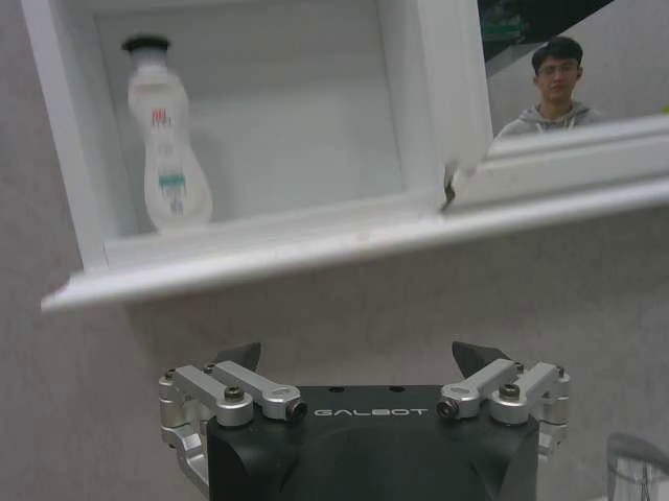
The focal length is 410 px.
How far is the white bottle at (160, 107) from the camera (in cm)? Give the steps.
Physical size ≈ 15.4 cm
Edge pixels: (147, 35), (183, 225)
Size in the image = √((183 − 147)² + (225 − 35)²) = 193 px
Depth = focal length × physical size ÷ size in the image = 410 × 15.4 ÷ 193 = 32.7 cm
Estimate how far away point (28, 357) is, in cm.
40.8
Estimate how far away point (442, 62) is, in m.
0.33
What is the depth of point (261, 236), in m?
0.34
